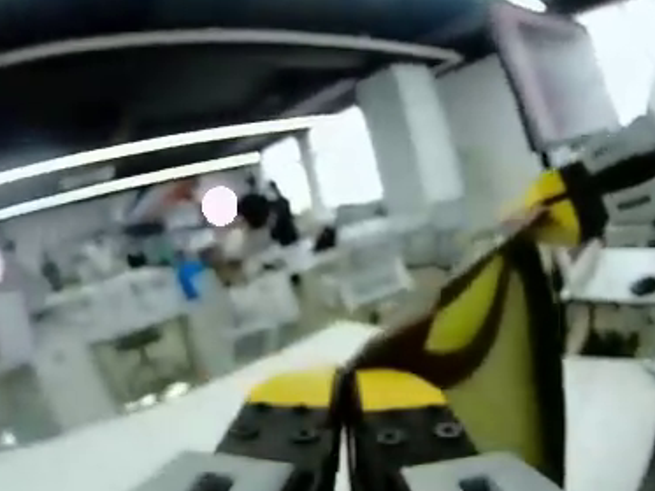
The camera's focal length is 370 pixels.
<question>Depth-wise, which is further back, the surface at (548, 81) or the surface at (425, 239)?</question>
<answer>surface at (425, 239)</answer>
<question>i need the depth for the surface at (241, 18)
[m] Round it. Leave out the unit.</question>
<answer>2.9</answer>
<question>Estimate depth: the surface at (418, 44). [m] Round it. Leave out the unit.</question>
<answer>4.0</answer>
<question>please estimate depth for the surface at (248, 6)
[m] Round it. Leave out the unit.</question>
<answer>2.7</answer>
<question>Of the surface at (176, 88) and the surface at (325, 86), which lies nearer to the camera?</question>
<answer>surface at (176, 88)</answer>
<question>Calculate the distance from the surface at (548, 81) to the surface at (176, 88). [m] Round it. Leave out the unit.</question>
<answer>3.9</answer>
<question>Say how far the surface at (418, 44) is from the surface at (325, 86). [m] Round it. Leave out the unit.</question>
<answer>1.4</answer>
